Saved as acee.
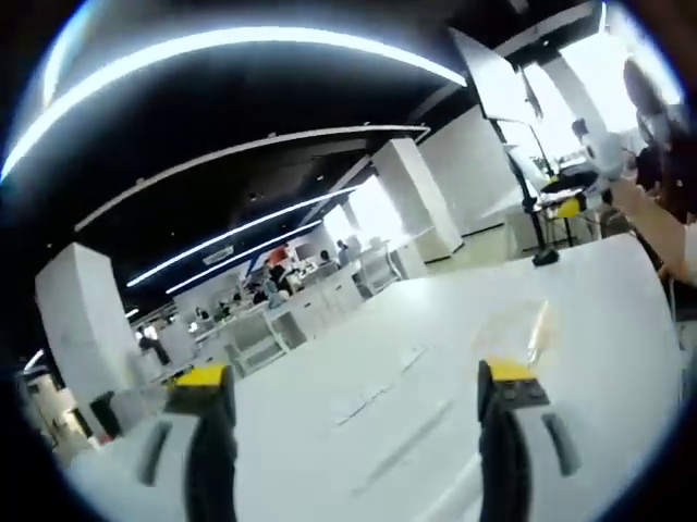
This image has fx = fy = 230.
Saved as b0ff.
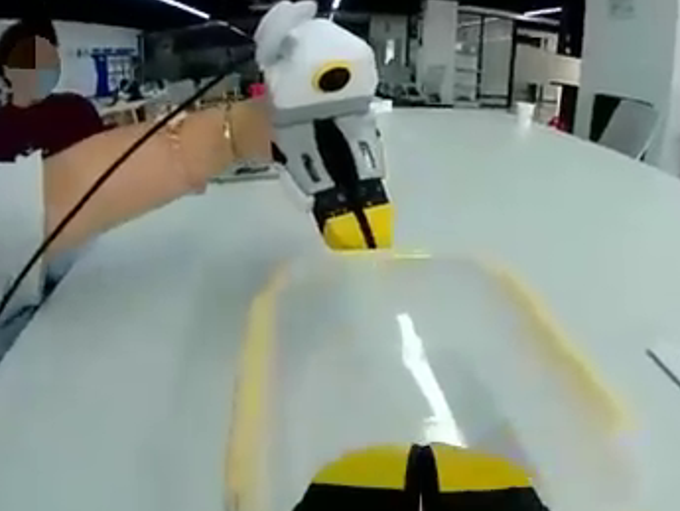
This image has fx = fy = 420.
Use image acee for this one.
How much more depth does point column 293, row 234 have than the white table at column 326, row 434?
16.4 feet.

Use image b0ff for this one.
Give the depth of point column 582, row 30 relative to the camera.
9.1 feet.

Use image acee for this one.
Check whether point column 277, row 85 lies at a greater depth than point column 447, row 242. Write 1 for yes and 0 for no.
0

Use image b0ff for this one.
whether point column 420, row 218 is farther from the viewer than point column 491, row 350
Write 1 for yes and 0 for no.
1

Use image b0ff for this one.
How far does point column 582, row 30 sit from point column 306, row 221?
11.8 feet.

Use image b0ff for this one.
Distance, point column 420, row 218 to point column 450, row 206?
0.2 feet.

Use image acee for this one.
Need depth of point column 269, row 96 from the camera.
6.4 feet.

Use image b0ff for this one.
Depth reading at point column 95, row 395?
0.9 feet.

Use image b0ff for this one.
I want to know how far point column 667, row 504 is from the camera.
0.5 feet.

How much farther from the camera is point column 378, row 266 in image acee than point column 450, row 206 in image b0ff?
7.6 feet.

